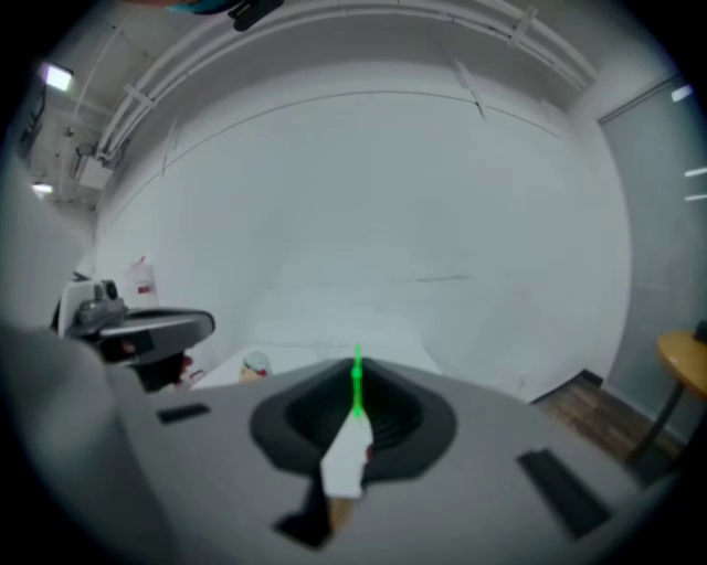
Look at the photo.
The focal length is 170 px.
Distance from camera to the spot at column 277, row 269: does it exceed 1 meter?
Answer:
No.
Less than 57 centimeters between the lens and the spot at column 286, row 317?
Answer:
No.
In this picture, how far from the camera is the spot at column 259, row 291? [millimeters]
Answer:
776 millimeters.
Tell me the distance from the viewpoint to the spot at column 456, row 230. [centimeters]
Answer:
68.5 centimeters.
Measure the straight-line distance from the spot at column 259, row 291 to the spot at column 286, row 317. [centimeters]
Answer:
19.6 centimeters.
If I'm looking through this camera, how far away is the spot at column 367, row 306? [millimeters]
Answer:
747 millimeters.
